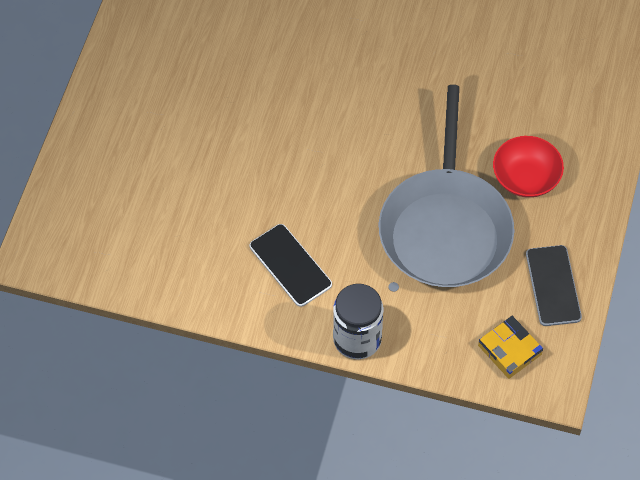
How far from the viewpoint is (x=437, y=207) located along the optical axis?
10.823 feet

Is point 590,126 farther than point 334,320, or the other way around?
point 590,126

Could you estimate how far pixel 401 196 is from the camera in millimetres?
3283

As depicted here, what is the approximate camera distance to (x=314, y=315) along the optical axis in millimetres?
3198

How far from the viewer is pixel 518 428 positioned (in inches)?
161.96

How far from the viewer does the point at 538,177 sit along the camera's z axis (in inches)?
131.06

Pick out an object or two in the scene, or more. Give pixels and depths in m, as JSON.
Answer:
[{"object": "pan", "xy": [446, 220], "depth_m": 3.286}, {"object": "bowl", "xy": [528, 166], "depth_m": 3.340}]

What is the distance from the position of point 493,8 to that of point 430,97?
0.241m

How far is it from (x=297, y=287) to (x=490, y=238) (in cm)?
35.8

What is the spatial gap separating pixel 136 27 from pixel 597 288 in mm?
1012

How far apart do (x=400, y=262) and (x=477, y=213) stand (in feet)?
0.575

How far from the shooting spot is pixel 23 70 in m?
4.592

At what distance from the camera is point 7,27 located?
465.7 centimetres

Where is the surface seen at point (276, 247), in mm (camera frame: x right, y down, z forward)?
(-77, 13, 3255)

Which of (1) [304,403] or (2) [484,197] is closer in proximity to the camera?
(2) [484,197]

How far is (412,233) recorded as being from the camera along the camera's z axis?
3273mm

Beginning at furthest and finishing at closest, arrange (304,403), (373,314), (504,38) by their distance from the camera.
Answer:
(304,403) → (504,38) → (373,314)

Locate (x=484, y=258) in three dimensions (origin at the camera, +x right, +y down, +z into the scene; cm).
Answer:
(29.2, 3.3, 324.7)
